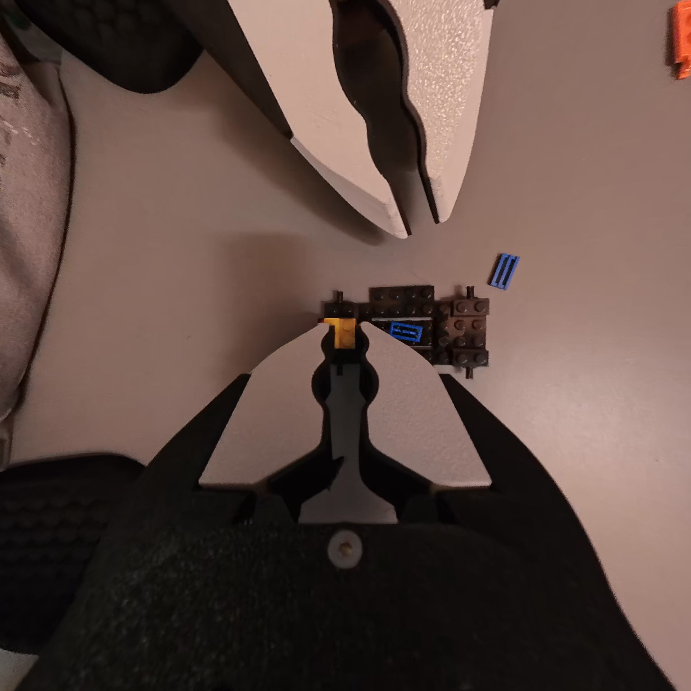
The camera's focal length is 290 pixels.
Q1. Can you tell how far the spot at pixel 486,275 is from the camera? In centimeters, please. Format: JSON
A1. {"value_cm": 14.4}

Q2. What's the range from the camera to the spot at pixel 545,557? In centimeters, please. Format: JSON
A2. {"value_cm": 5.2}

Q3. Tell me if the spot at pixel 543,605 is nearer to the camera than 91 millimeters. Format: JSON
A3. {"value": true}

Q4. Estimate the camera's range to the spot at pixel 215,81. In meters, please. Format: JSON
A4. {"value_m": 0.178}

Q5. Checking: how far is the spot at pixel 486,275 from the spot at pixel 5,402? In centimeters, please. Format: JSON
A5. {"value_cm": 32.6}

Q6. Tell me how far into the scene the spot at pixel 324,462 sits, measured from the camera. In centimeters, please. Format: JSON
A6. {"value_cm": 7.4}

